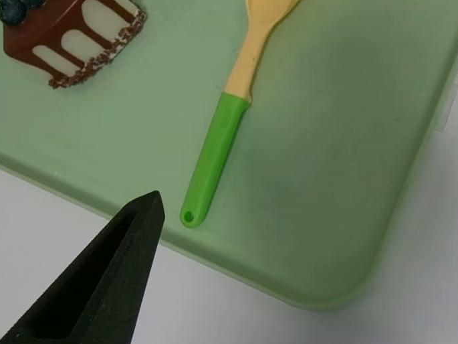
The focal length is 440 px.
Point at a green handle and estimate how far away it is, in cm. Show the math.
Pixel: (230, 109)
Opposite edges: (185, 226), (236, 96)
Apparent span = sqrt((236 - 185)^2 + (226 - 96)^2) = 140 px
Physical span ≈ 7.7 cm
Distance = focal length * physical span / apparent span = 440 * 7.7 / 140 = 24.2 cm
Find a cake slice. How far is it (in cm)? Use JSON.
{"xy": [73, 22], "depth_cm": 23.7}
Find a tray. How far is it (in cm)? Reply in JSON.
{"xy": [99, 139], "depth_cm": 27.3}
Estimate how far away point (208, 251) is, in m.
0.25
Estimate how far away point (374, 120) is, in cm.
22.8
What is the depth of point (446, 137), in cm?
22.0
